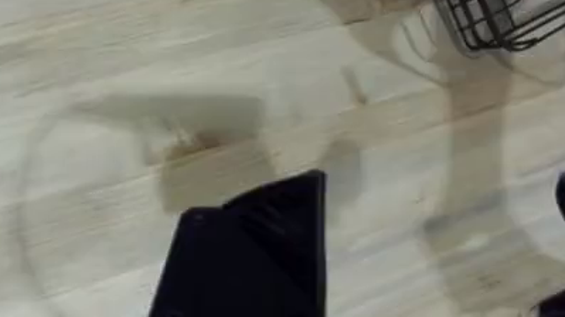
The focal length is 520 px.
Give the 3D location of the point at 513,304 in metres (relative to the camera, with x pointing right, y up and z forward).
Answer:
(0.279, -0.177, 0.602)

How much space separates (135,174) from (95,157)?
3.8cm

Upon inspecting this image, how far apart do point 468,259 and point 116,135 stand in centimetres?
40.8

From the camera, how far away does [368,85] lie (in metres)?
0.56

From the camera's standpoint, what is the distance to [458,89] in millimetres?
587

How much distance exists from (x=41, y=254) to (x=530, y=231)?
1.752 ft

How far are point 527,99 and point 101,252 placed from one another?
50.7cm

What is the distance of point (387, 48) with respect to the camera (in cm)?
56.7

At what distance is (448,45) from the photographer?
1.918 ft

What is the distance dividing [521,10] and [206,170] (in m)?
0.42

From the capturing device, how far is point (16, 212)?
48.4cm

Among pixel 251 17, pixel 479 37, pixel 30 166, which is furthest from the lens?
pixel 479 37

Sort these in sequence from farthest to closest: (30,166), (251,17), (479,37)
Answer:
1. (479,37)
2. (251,17)
3. (30,166)

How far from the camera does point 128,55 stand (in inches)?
19.94

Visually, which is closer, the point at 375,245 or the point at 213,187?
the point at 213,187

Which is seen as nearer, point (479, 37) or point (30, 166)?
point (30, 166)

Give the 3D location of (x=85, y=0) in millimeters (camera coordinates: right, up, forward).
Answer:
(-183, 147, 499)

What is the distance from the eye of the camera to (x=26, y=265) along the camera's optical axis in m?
0.48

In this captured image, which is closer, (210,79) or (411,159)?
(210,79)

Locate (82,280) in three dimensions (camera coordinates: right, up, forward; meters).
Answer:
(-0.184, -0.114, 0.496)

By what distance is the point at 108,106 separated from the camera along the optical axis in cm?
50.2

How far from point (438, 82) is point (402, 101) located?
0.05 metres

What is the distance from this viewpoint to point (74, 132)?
0.49 metres
